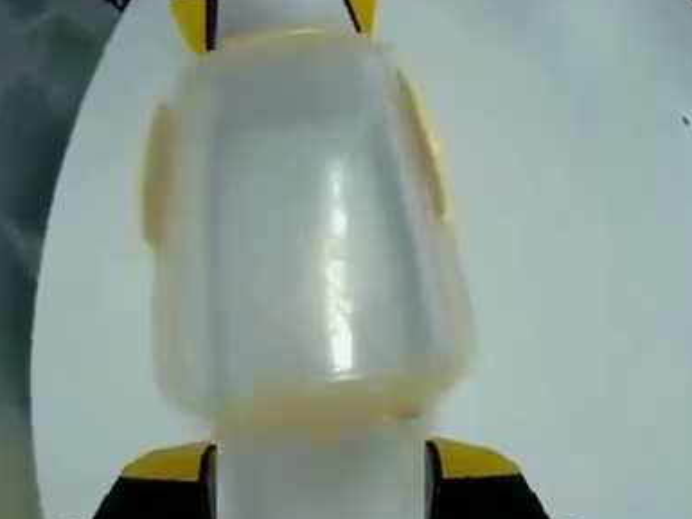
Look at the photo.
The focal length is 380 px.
Prompt: Tell me whether point (414, 67) is closer to the camera than point (516, 221). Write 1 for yes and 0 for no.
Response: 0

Prompt: Measure how far point (613, 295) and point (60, 345) are from each other. I need it in metres. Tell me briefly.
Response: Close to 0.347 meters.

Prompt: What distance is point (36, 333) from the camera at? I need it in metres. Tell me briefly.
Response: Looks like 0.182 meters.

Prompt: Distance of point (570, 309) from the lens? I need it in metres. Tell me briefly.
Response: About 0.195 meters from the camera.

Prompt: Is the separation between point (60, 345) and the camera under 0.08 meters? Write 1 for yes and 0 for no.
Response: 0

